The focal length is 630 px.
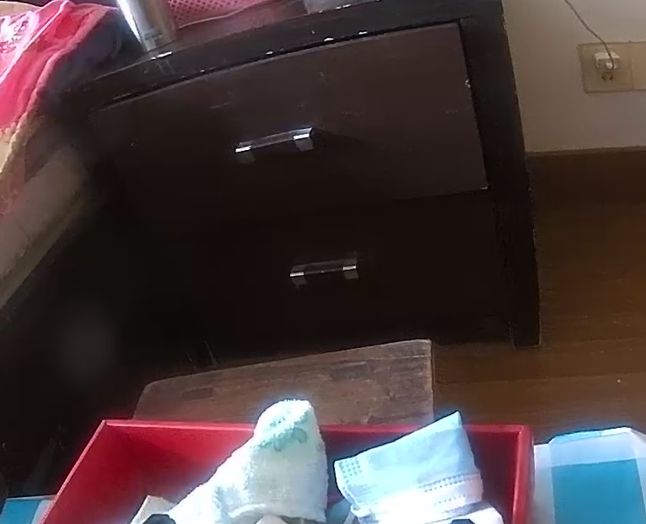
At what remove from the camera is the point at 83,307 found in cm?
76.6

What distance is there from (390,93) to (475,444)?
1.460ft

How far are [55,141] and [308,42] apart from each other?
1.154 feet

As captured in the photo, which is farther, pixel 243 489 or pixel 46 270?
pixel 46 270

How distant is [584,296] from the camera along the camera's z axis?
888mm

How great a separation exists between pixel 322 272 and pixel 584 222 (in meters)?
0.524

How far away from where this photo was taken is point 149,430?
15.39 inches

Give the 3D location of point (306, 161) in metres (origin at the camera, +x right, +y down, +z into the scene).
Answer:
(-0.019, -0.118, 0.727)

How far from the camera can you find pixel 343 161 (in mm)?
716

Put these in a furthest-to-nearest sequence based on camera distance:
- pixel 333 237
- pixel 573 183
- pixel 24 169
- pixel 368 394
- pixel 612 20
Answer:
pixel 573 183
pixel 612 20
pixel 333 237
pixel 24 169
pixel 368 394

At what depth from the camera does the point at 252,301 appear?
874mm

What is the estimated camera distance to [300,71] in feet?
2.183

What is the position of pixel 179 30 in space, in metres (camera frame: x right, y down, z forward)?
(-0.194, -0.329, 0.823)

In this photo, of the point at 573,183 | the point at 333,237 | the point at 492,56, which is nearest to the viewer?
the point at 492,56

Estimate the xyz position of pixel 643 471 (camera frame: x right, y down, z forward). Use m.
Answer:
(0.195, 0.118, 0.328)

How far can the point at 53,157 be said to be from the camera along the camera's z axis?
755 millimetres

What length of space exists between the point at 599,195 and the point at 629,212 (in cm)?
6.4

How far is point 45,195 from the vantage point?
731mm

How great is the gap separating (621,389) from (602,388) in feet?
0.081

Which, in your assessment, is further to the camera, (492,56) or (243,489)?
(492,56)

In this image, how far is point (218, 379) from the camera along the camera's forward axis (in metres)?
0.549

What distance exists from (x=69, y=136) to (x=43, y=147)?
0.166ft
